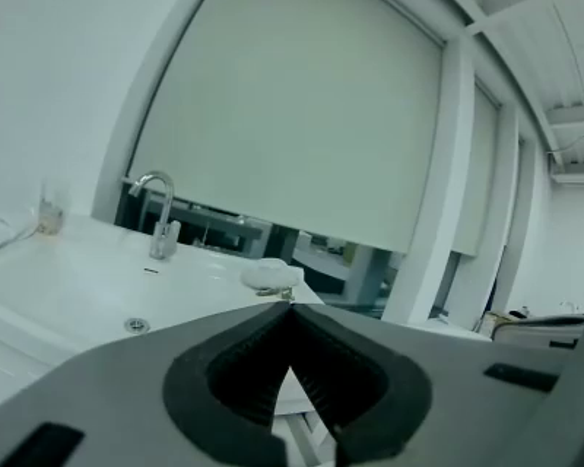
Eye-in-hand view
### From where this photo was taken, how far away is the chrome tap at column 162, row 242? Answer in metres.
0.569m.

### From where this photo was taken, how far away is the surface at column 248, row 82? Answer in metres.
0.775m.

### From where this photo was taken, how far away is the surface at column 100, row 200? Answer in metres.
0.591m.

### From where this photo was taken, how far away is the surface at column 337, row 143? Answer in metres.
0.983m.

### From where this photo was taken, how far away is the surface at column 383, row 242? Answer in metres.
1.224m.

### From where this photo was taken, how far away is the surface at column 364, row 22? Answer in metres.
0.867m.

